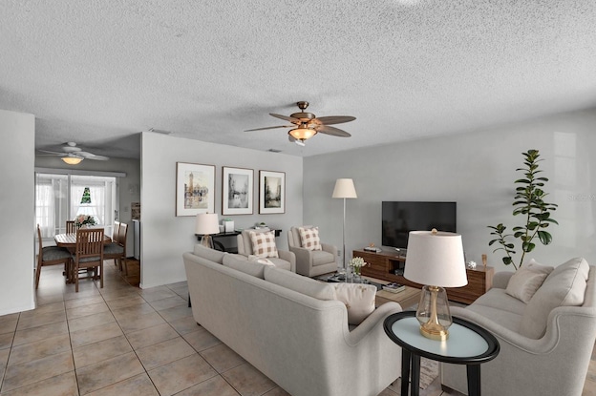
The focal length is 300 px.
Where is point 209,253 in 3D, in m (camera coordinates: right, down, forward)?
(-0.87, 0.55, 2.91)

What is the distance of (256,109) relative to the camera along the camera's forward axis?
3444mm

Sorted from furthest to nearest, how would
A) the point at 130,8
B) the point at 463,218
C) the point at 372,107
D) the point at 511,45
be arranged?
the point at 463,218 → the point at 372,107 → the point at 511,45 → the point at 130,8

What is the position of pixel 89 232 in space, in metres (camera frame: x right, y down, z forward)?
(-3.18, 0.52, 4.49)

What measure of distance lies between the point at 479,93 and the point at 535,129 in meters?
1.58

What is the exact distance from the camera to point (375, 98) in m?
3.10

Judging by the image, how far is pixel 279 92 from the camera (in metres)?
2.89

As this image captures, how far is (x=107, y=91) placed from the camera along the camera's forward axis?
2.88m

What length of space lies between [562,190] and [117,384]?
5046 millimetres

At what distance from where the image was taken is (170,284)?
188 inches

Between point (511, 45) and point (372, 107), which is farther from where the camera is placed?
point (372, 107)

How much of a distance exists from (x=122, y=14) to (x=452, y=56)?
221 centimetres

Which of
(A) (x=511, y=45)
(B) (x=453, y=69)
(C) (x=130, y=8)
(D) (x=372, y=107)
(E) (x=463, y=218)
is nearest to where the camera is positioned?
(C) (x=130, y=8)

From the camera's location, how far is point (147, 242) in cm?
461

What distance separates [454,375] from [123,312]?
3.54 m

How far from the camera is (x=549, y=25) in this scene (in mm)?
1790

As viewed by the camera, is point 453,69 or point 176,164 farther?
point 176,164

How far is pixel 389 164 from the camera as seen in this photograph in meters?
5.45

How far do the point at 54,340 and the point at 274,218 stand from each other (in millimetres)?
4239

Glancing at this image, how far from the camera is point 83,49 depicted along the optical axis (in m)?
2.09

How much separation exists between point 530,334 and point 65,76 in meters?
4.01

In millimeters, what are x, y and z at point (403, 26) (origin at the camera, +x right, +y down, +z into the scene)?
(648, -1056, 1811)

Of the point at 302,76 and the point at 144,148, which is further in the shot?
the point at 144,148
